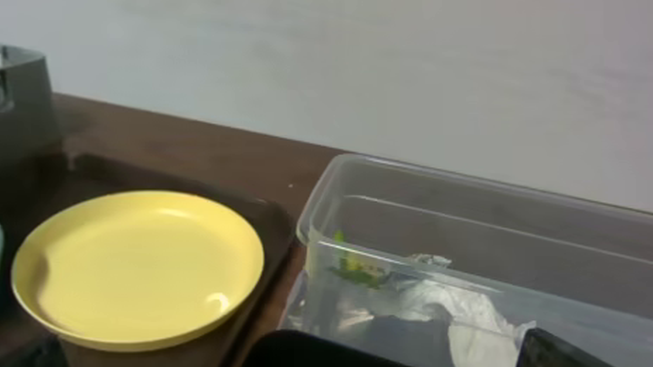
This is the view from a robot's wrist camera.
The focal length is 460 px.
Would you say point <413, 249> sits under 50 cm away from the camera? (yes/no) Yes
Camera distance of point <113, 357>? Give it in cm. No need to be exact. About 28 cm
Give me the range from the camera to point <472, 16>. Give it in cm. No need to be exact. About 53 cm
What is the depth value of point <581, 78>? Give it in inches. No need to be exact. About 21 in
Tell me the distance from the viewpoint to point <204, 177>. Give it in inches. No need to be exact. About 20 in
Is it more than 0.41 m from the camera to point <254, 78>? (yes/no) Yes
